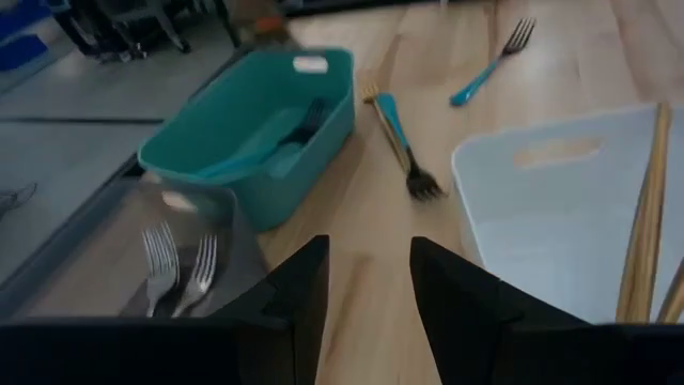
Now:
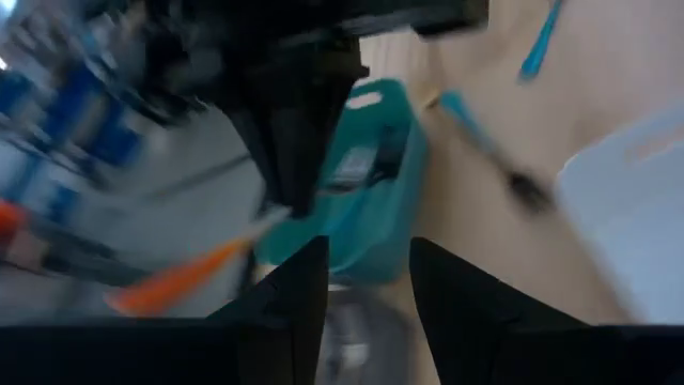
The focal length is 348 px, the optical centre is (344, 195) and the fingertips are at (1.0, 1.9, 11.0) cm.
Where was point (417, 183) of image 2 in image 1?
[329, 151]
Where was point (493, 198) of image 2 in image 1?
[394, 190]
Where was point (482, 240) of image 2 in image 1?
[371, 218]
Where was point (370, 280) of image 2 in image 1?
[249, 218]
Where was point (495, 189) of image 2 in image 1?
[398, 183]
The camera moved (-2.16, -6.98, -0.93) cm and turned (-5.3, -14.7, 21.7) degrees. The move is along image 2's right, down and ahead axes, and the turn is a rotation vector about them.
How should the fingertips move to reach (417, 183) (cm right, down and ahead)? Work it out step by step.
Same point in image 1: (329, 151)
Lens distortion: small
With the camera's turn undone = (329, 151) rotated by (5.3, 14.7, -21.7) degrees = (396, 109)
Disparity in y = 109 - 183 = -74 px
Pixels from centre = 109 - 195 = -86 px
Depth = (focal length * move down - pixels from centre * move ahead) / disparity = (348 * (-6.98) - (-86) * (-0.93)) / (-74) = (-2429.04 - 79.98) / (-74) = -2509.02 / (-74) = 33.9 cm
Right of the camera = (x - centre x) * depth / focal length = (417 - 344) * 33.9 / 348 = 7.1 cm
Down from the camera = (y - centre y) * depth / focal length = (183 - 195) * 33.9 / 348 = -1.2 cm
Offset = (right, down, depth) - fingertips = (7.1, -1.2, 33.9) - (1.0, 1.9, 11.0) = (6.1, -3.1, 22.9) cm
Between the fingers? no
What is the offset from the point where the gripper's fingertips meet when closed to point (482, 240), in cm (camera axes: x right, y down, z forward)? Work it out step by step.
Same point in image 1: (371, 218)
Lens distortion: small
With the camera's turn undone = (371, 218) rotated by (5.3, 14.7, -21.7) degrees = (463, 157)
Disparity in y = 157 - 240 = -83 px
Pixels from centre = 157 - 195 = -38 px
Depth = (focal length * move down - pixels from centre * move ahead) / disparity = (348 * (-6.98) - (-38) * (-0.93)) / (-83) = (-2429.04 - 35.34) / (-83) = -2464.38 / (-83) = 29.7 cm
Right of the camera = (x - centre x) * depth / focal length = (482 - 344) * 29.7 / 348 = 11.8 cm
Down from the camera = (y - centre y) * depth / focal length = (240 - 195) * 29.7 / 348 = 3.8 cm
Offset = (right, down, depth) - fingertips = (11.8, 3.8, 29.7) - (1.0, 1.9, 11.0) = (10.8, 1.9, 18.7) cm
Between the fingers? no
